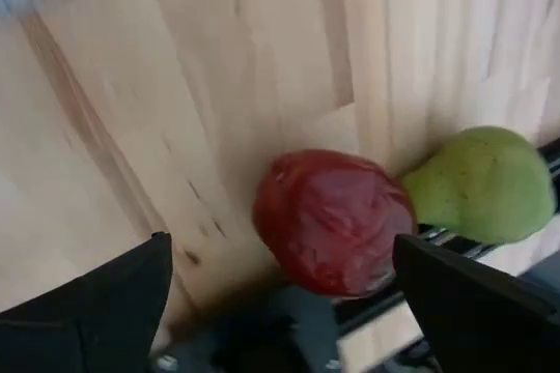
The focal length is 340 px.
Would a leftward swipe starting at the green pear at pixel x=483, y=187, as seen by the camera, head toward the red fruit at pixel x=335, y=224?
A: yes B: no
A
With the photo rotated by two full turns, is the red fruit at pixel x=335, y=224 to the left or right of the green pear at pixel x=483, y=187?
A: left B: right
A
